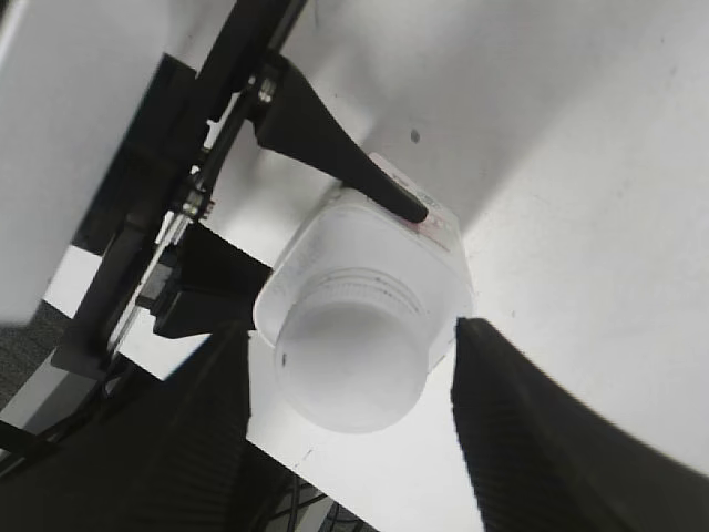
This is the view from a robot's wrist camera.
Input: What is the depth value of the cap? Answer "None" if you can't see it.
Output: The depth is 13.2 cm.
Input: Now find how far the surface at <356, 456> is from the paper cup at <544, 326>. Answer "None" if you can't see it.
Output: None
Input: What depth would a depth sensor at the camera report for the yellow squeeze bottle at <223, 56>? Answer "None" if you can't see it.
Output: None
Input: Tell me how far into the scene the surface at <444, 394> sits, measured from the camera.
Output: Somewhere near 27.1 cm.
